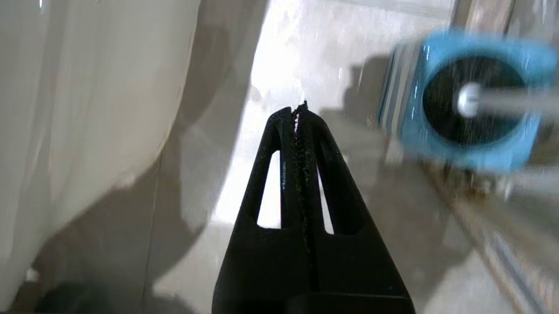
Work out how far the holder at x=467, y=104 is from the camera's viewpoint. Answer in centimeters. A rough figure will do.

29

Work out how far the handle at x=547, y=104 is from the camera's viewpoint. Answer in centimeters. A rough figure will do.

27

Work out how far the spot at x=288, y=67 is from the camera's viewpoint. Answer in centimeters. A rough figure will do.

46

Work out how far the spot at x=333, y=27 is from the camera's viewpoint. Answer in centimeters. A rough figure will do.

45

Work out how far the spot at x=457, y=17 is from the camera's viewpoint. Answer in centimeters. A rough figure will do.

43

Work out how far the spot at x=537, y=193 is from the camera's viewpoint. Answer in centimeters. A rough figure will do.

30

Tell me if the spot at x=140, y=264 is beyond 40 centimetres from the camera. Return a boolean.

true

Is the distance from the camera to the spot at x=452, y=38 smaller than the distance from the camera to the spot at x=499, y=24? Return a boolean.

true

